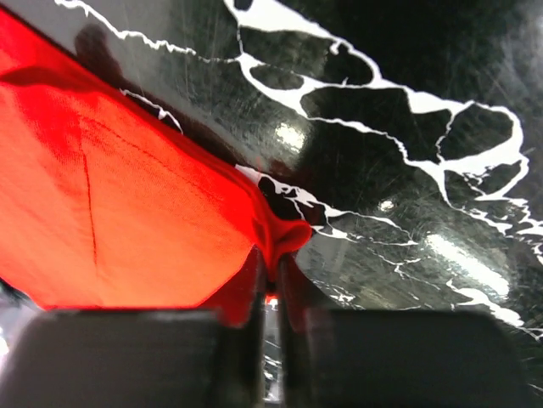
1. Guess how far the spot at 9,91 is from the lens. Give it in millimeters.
133 mm, roughly.
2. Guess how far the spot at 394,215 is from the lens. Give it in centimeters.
Approximately 10.8 cm.
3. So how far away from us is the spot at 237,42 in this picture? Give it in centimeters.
8.4 cm.
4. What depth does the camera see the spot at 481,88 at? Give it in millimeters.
Looks like 71 mm.
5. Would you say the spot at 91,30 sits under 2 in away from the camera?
Nope
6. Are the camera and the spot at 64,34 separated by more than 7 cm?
Yep
